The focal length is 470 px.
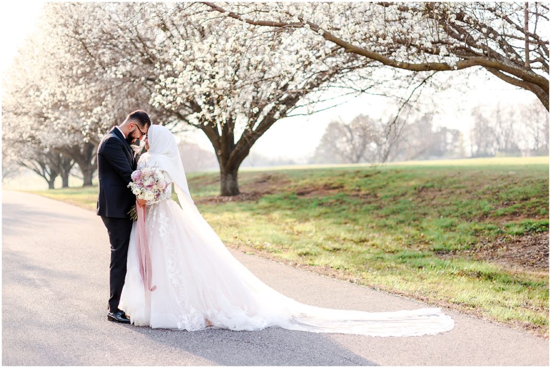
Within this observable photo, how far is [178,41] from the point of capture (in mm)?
13867

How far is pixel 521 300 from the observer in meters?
6.87

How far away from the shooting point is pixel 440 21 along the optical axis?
9.72 meters

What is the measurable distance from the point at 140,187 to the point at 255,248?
5509 millimetres

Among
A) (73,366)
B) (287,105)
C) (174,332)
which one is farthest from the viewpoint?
(287,105)

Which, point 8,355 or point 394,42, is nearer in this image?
point 8,355

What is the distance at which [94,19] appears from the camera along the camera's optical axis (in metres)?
16.3

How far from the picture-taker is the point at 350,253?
10406 millimetres

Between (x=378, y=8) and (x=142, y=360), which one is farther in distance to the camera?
(x=378, y=8)

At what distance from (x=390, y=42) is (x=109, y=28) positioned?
34.9ft

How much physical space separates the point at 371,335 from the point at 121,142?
3479 millimetres

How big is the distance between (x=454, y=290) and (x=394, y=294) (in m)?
1.18

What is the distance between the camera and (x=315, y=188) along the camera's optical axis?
20766mm

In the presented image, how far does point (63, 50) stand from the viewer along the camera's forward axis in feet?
54.5

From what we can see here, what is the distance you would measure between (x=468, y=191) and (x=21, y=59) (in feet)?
81.3

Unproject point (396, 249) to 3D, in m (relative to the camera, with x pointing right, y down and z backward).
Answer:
(2.82, 1.53, -10.95)

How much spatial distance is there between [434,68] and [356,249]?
4338mm

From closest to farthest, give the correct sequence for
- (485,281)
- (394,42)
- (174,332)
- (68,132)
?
(174,332)
(485,281)
(394,42)
(68,132)

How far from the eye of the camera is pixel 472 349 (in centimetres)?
464

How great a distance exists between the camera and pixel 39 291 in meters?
6.34

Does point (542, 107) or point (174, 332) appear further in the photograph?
point (542, 107)

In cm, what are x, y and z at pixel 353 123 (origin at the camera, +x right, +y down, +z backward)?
(312, -241, -1869)

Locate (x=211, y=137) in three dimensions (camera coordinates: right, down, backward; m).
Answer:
(-2.71, -1.98, -19.92)
